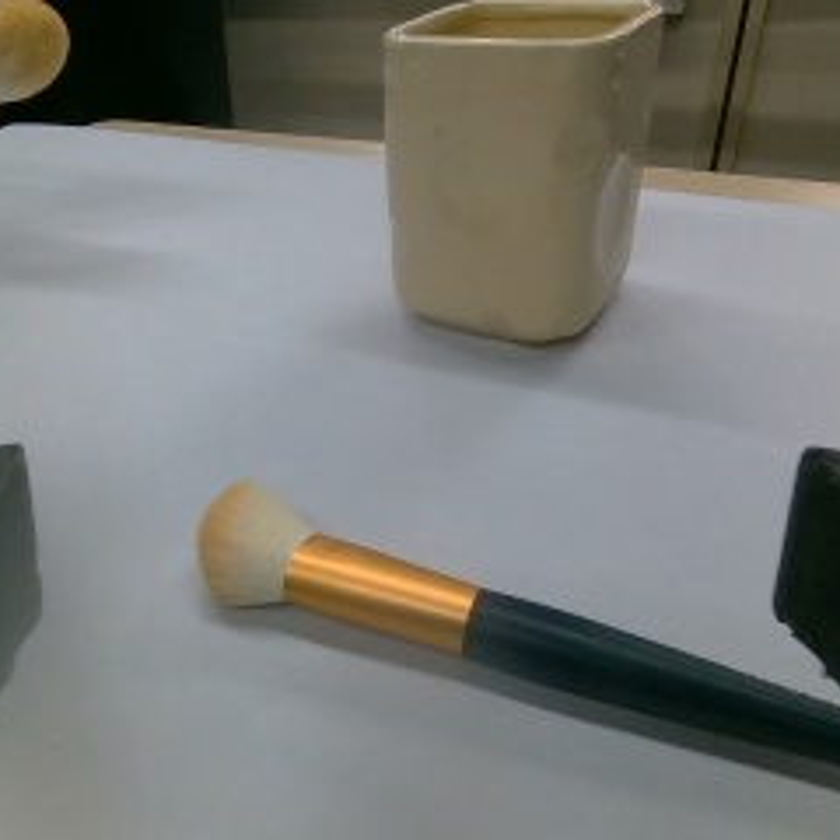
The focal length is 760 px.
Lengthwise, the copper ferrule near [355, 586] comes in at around 0.046 metres.
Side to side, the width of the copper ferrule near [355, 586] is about 0.018 metres.
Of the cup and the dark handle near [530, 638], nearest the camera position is the dark handle.
